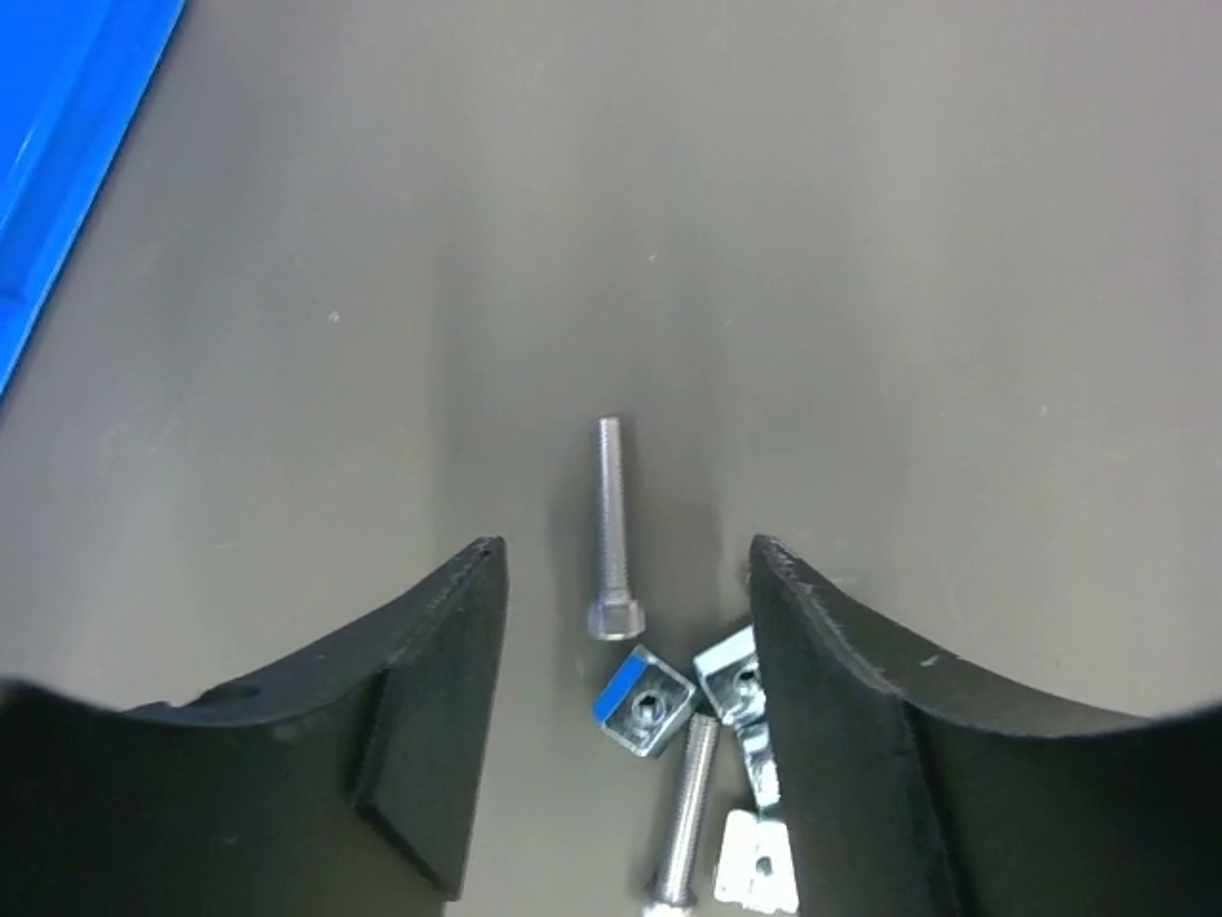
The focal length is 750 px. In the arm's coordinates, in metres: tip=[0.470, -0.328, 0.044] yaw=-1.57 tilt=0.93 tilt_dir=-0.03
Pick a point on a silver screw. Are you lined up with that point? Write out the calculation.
Silver screw: at (617, 616)
Spot straight below the gripper: (622, 549)
Offset right in the picture ~ -0.002 m
Offset up in the picture ~ -0.015 m
Picture right, in the arm's axes = (cos(yaw), sin(yaw)) = (cos(-1.57), sin(-1.57)) = (0.001, -1.000)
Picture up, in the arm's axes = (-sin(yaw), cos(yaw)) = (1.000, 0.001)
Move = offset right * picture right + offset up * picture up = -0.002 * (0.001, -1.000) + (-0.015) * (1.000, 0.001) = (-0.015, 0.002) m
Goal = tip + move = (0.470, -0.328) + (-0.015, 0.002) = (0.455, -0.326) m
Length of the move = sqrt((-0.015)**2 + 0.002**2) = 0.015 m
Lined up (within 0.02 m)? 0.015 < 0.02, so yes
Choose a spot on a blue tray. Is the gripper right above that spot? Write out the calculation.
Blue tray: at (79, 58)
Spot straight below the gripper: (622, 549)
Offset right in the picture ~ -0.112 m
Offset up in the picture ~ 0.102 m
Picture right, in the arm's axes = (cos(yaw), sin(yaw)) = (cos(-1.57), sin(-1.57)) = (0.001, -1.000)
Picture up, in the arm's axes = (-sin(yaw), cos(yaw)) = (1.000, 0.001)
Move = offset right * picture right + offset up * picture up = -0.112 * (0.001, -1.000) + 0.102 * (1.000, 0.001) = (0.102, 0.112) m
Goal = tip + move = (0.470, -0.328) + (0.102, 0.112) = (0.572, -0.216) m
Length of the move = sqrt(0.102**2 + 0.112**2) = 0.151 m
Lined up (within 0.02 m)? 0.151 >= 0.02, so no
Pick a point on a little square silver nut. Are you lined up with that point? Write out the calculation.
Little square silver nut: at (646, 702)
Spot straight below the gripper: (622, 549)
Offset right in the picture ~ 0.005 m
Offset up in the picture ~ -0.034 m
Picture right, in the arm's axes = (cos(yaw), sin(yaw)) = (cos(-1.57), sin(-1.57)) = (0.001, -1.000)
Picture up, in the arm's axes = (-sin(yaw), cos(yaw)) = (1.000, 0.001)
Move = offset right * picture right + offset up * picture up = 0.005 * (0.001, -1.000) + (-0.034) * (1.000, 0.001) = (-0.034, -0.005) m
Goal = tip + move = (0.470, -0.328) + (-0.034, -0.005) = (0.436, -0.333) m
Length of the move = sqrt((-0.034)**2 + (-0.005)**2) = 0.034 m
Lined up (within 0.02 m)? 0.034 >= 0.02, so no
